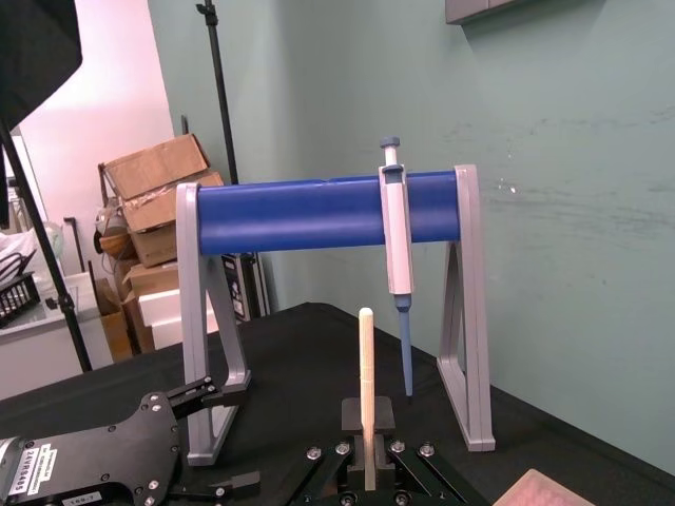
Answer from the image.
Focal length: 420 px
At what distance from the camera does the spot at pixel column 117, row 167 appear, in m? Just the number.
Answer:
1.551
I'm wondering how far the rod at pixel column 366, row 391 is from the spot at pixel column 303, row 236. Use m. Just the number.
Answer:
0.269
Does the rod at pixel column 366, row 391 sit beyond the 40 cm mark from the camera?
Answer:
No
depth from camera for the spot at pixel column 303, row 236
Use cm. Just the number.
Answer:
40.9
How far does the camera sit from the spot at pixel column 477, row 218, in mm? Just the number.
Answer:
399
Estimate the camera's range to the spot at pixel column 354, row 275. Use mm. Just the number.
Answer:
1213
